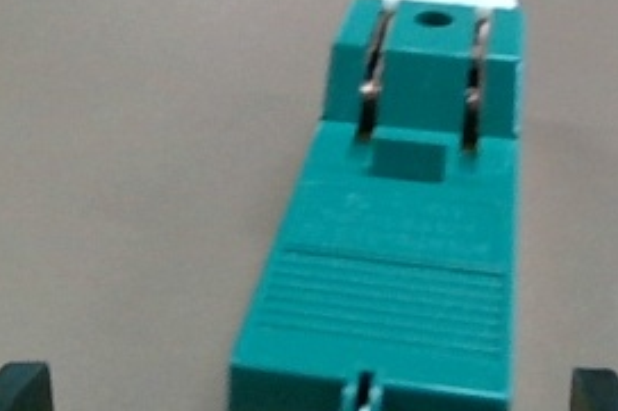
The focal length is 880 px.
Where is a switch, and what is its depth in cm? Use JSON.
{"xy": [382, 264], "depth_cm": 15.3}
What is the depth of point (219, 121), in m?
0.249
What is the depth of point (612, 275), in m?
0.196
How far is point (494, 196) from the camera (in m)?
0.170
